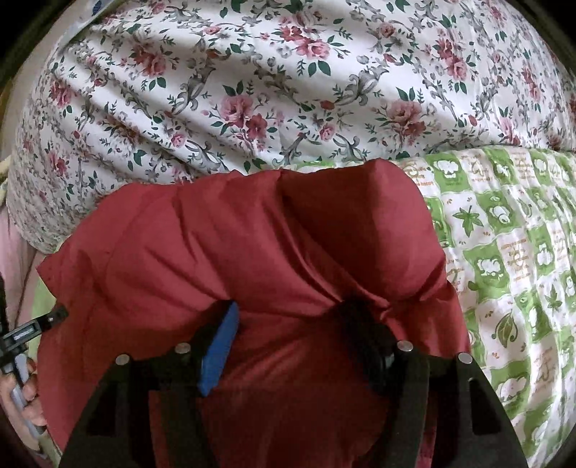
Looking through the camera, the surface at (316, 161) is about 203 millimeters away.
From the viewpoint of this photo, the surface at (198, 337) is 76 millimeters away.
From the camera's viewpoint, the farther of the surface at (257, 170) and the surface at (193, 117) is the surface at (257, 170).
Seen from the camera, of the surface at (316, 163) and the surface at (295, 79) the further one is the surface at (316, 163).
